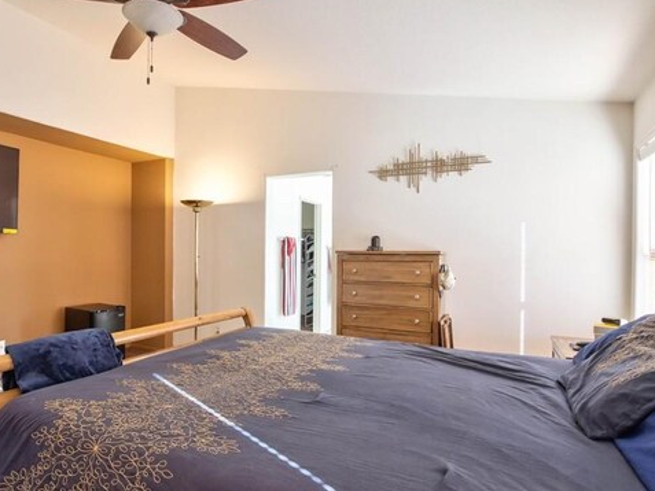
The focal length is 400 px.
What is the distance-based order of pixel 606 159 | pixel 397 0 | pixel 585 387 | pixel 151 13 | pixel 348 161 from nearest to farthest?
pixel 585 387 < pixel 151 13 < pixel 397 0 < pixel 606 159 < pixel 348 161

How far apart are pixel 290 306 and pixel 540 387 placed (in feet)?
12.3

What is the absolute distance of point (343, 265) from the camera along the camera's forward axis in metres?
3.46

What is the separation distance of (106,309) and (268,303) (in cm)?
167

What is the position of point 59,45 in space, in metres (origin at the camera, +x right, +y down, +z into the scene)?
(-2.32, -1.72, 3.41)

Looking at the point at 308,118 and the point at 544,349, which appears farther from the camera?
the point at 308,118

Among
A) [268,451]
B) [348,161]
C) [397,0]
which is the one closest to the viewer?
[268,451]

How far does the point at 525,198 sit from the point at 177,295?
3.75 meters

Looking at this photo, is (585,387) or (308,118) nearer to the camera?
(585,387)

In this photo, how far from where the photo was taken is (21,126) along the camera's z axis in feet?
11.1

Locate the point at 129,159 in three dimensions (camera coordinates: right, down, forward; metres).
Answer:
(-2.32, -1.00, 4.62)

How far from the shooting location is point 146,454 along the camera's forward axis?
961 millimetres

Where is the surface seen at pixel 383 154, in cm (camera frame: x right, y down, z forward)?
(53, -87, 387)

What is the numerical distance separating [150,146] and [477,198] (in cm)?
341

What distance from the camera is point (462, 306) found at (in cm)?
362

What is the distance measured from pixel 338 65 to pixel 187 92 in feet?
6.97

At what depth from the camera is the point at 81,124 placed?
3614 millimetres

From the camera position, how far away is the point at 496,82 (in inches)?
128

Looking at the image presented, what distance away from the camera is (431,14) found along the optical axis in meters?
2.41

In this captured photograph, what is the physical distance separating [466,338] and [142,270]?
3.71 m

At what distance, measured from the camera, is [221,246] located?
4.49 meters

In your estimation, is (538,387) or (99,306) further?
(99,306)

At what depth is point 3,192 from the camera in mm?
3400
